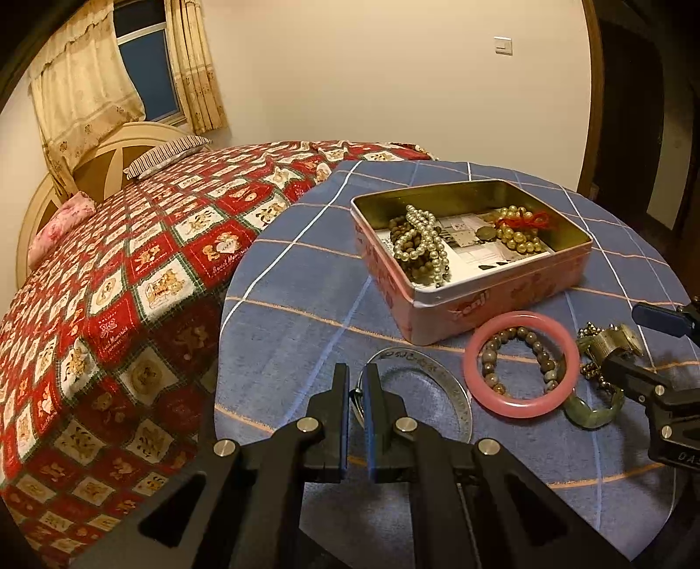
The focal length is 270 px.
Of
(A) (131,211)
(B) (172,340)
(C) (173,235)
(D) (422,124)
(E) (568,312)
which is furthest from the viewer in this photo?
(D) (422,124)

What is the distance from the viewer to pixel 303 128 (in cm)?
182.5

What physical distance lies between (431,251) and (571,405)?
6.08 inches

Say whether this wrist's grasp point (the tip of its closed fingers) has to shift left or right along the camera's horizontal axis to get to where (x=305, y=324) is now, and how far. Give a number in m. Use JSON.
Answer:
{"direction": "left", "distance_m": 0.033}

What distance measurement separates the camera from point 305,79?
58.13 inches

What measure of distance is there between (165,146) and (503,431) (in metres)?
2.091

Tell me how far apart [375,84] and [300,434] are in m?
1.797

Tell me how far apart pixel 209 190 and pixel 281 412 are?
0.539 meters

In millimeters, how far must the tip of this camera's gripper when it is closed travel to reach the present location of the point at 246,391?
69

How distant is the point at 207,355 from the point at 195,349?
22mm

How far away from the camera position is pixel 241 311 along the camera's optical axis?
8.01 inches

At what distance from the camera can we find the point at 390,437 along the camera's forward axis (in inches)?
2.93

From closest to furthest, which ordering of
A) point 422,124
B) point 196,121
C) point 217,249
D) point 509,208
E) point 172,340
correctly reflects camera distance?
point 509,208
point 172,340
point 217,249
point 422,124
point 196,121

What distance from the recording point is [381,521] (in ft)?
0.299

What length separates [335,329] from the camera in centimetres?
18.6

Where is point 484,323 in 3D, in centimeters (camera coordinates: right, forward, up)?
(9.5, 17.8, -1.6)

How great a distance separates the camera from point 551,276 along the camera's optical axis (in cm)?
17.1

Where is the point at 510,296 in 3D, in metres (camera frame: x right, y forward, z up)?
(0.113, 0.169, 0.004)

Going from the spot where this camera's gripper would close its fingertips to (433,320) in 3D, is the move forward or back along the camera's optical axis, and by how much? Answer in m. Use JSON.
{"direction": "forward", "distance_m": 0.029}

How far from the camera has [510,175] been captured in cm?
39.2

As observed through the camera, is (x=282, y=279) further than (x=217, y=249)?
No

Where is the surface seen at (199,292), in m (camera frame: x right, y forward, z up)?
(-0.188, 0.293, 0.011)

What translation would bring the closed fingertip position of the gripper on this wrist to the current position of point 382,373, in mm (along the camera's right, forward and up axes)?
(18, 29, -9)

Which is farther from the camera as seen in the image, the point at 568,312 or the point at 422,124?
the point at 422,124

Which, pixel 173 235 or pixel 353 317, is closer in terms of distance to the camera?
pixel 353 317

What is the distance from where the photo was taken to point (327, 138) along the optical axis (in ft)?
5.764

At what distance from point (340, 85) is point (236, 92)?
1035 millimetres
